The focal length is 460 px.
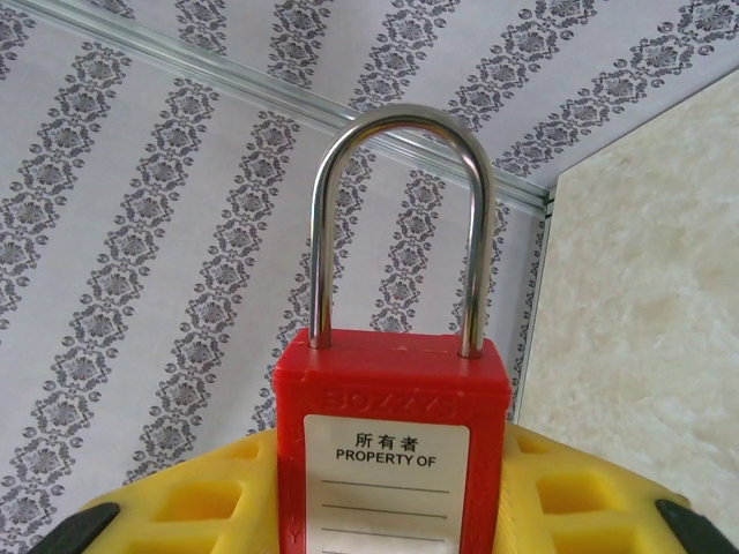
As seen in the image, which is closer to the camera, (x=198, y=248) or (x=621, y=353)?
(x=621, y=353)

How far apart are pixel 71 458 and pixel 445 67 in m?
0.716

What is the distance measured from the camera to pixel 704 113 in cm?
51.5

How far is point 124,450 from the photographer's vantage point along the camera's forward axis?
602 mm

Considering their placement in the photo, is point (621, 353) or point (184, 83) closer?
point (621, 353)

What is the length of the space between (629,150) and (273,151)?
0.526m

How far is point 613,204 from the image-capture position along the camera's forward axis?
2.026ft

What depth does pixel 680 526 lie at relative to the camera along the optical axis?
58mm

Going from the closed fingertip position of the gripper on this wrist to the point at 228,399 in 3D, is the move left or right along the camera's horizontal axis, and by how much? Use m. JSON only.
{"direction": "left", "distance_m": 0.204}

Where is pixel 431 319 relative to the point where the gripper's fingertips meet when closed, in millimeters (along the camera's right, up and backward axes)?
(102, -27, -664)

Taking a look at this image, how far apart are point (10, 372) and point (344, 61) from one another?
61.0cm

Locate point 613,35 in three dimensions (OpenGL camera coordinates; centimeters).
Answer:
(27.2, 27.5, -50.1)

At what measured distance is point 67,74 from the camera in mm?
656

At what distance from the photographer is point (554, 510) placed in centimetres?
7.2

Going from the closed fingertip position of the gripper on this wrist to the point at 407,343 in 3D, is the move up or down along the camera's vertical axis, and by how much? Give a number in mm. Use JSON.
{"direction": "up", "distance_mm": 24}

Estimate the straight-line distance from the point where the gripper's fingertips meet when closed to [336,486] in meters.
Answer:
0.018

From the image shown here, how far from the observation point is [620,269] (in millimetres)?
569

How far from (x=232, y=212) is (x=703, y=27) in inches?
24.49

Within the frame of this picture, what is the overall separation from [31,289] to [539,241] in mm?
810

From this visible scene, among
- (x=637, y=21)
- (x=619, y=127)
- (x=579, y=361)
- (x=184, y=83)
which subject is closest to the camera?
(x=637, y=21)

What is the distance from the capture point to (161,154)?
26.66 inches

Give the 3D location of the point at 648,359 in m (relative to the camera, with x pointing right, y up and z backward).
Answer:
(0.303, -0.084, -0.490)

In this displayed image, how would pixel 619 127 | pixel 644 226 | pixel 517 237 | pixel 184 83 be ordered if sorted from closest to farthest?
pixel 644 226
pixel 619 127
pixel 184 83
pixel 517 237

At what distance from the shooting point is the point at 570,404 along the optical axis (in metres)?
0.581

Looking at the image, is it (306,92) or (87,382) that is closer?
(87,382)

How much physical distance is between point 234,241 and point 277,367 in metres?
0.648

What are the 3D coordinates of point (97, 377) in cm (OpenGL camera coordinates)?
(-36.6, -12.9, -60.6)
